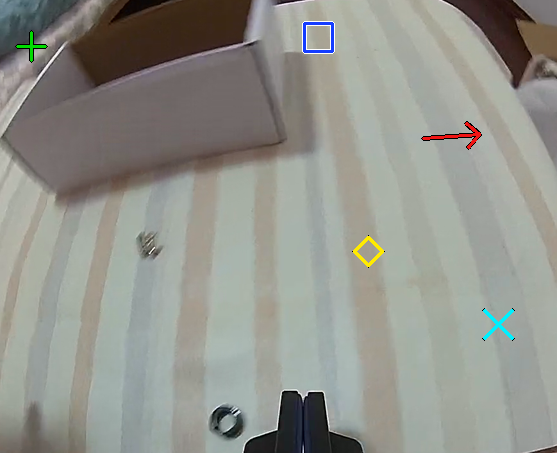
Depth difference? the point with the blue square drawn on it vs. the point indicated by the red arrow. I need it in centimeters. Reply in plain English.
The extra depth of the point with the blue square drawn on it over the point indicated by the red arrow is 10.0 cm.

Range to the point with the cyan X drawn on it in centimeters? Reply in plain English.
The point with the cyan X drawn on it has a depth from the camera of 14.7 cm.

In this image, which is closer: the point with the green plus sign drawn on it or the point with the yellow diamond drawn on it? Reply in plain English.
Comparing the point with the green plus sign drawn on it and the point with the yellow diamond drawn on it, the smaller distance from the camera belongs to the point with the yellow diamond drawn on it.

